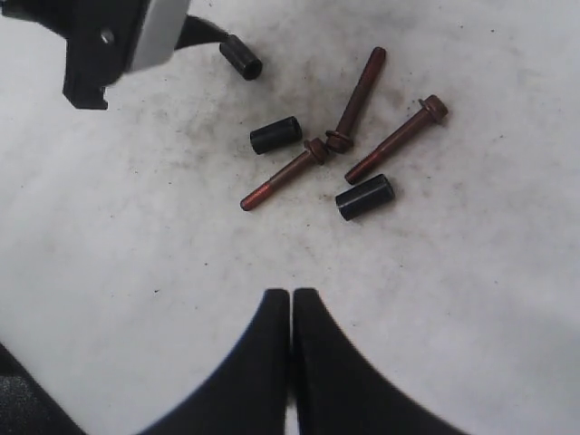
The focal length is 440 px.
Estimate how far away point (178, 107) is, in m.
0.368
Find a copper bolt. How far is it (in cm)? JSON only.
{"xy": [433, 111], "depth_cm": 27.0}
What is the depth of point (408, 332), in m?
0.267
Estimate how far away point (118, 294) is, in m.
0.360
